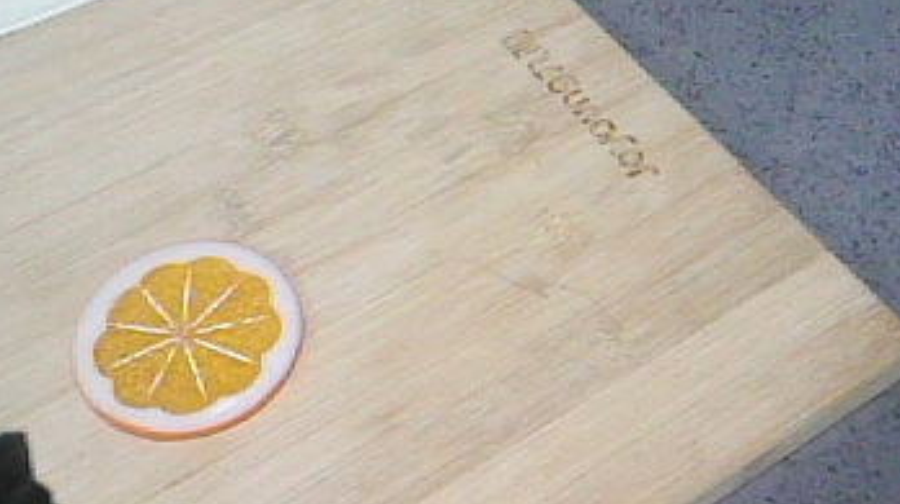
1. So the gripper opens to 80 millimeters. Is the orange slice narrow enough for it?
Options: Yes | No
Yes
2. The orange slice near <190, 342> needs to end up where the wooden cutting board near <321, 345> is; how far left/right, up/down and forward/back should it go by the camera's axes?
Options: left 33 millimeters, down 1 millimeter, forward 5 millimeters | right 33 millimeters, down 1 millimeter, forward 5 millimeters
right 33 millimeters, down 1 millimeter, forward 5 millimeters
